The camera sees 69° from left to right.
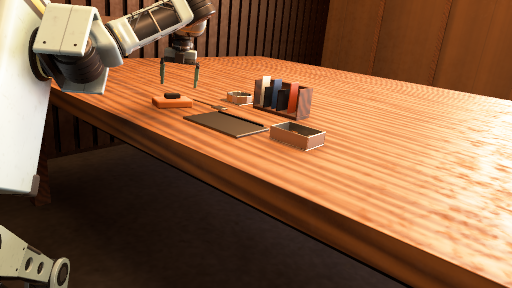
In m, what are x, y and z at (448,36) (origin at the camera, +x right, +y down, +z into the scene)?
(2.288, -1.278, 4.419)

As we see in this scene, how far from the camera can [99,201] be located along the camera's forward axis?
7.901ft

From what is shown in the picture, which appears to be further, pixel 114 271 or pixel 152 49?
pixel 152 49

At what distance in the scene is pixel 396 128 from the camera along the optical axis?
1435 millimetres

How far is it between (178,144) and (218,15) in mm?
3101

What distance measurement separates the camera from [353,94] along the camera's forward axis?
207.4cm

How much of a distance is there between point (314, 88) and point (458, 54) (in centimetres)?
312.4

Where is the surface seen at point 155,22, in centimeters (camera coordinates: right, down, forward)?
(-25.3, -30.6, 93.7)

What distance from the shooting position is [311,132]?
1.170 meters

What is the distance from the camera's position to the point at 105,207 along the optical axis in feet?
7.691

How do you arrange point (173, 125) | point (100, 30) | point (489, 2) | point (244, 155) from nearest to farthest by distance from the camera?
point (100, 30), point (244, 155), point (173, 125), point (489, 2)

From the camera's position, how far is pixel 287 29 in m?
4.713

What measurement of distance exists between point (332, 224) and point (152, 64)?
2.024m

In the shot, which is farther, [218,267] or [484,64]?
[484,64]

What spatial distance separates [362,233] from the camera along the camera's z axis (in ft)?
2.356

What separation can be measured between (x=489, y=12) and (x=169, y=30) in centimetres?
437.8

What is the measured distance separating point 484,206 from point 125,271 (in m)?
1.569

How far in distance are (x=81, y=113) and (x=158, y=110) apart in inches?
12.76

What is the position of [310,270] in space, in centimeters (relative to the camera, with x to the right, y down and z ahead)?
(28.3, 65.8, 193.4)

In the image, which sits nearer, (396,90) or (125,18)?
(125,18)

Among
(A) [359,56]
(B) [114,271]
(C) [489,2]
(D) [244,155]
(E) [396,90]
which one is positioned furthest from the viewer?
(A) [359,56]

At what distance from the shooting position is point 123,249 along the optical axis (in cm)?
195.8

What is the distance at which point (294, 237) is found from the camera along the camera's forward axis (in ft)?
7.270
